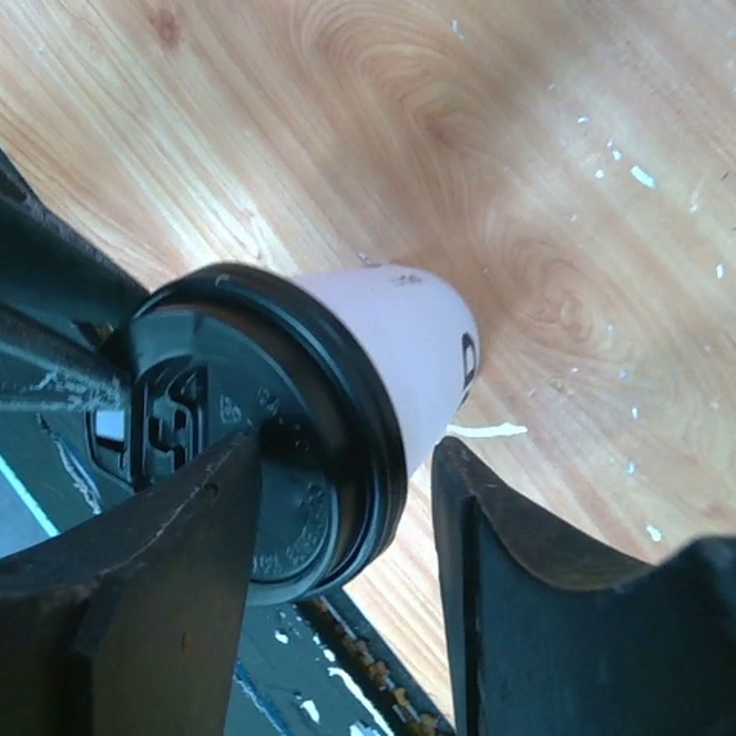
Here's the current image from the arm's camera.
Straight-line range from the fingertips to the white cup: 2.3 inches.
